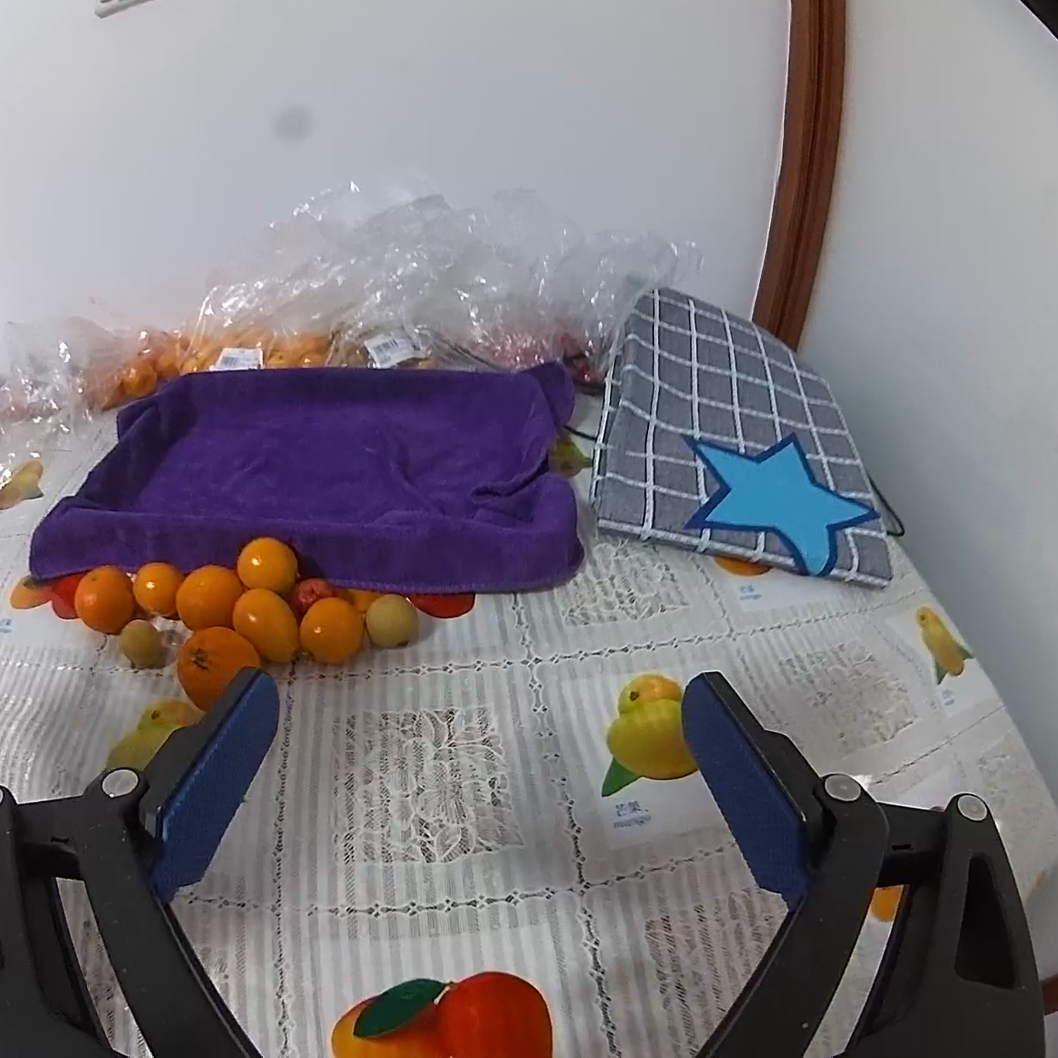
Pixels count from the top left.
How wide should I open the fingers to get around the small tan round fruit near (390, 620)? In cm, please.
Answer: ~2.7 cm
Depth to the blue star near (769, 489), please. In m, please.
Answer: ~0.350 m
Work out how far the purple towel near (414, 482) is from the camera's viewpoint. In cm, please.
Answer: ~36.5 cm
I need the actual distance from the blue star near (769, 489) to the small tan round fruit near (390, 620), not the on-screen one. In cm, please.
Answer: ~28.7 cm
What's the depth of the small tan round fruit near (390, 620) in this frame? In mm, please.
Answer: ~258 mm
